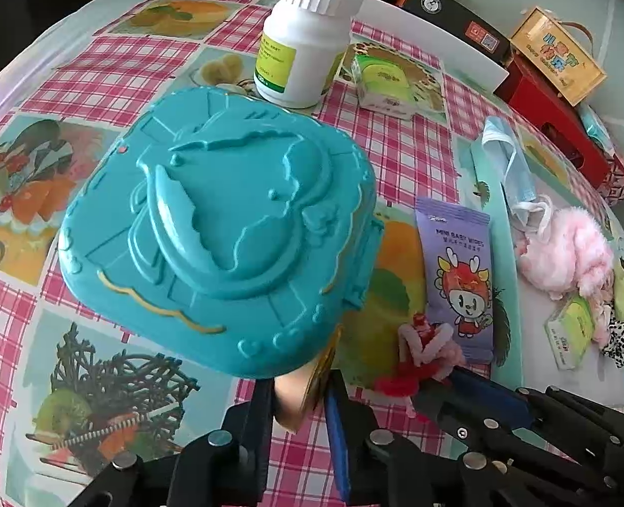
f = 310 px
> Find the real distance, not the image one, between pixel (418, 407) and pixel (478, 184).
19.8 cm
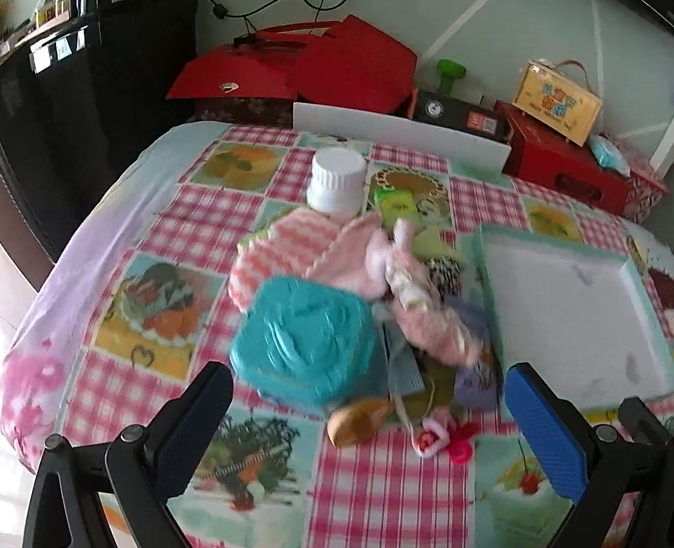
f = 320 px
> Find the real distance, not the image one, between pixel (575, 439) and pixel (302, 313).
17.0 cm
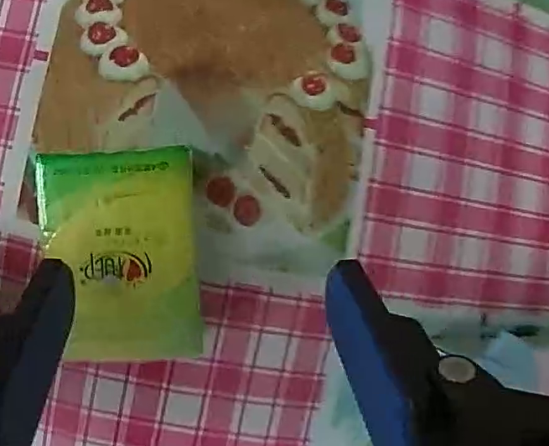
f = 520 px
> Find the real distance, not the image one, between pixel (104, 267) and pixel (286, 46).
9.7 cm
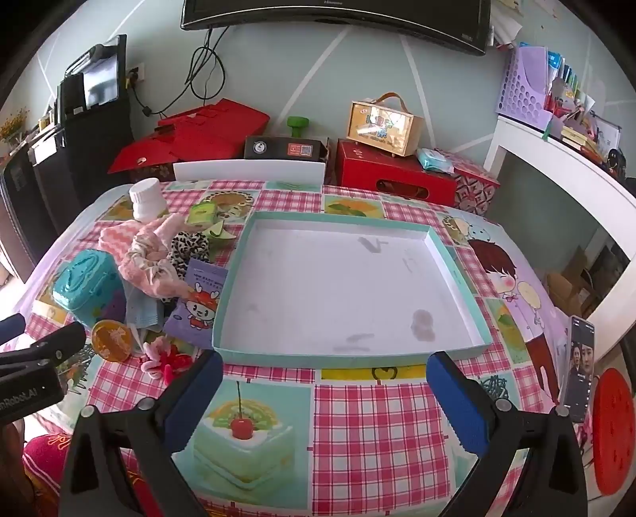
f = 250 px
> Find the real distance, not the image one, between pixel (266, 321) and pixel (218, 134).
51.3 cm
